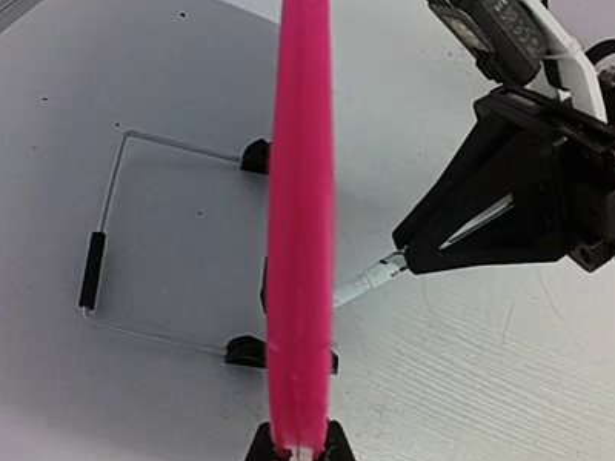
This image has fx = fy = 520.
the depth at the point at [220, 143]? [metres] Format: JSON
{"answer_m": 0.424}
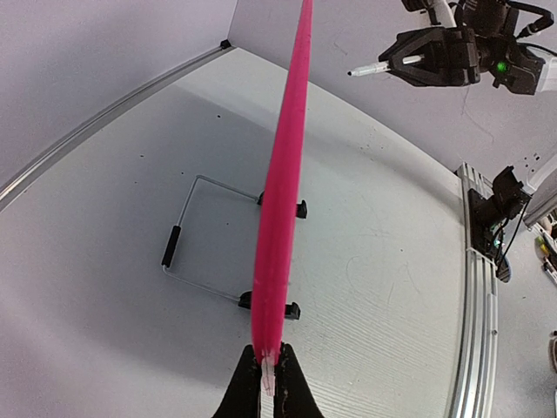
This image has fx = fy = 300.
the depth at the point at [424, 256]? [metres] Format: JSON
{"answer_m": 0.478}
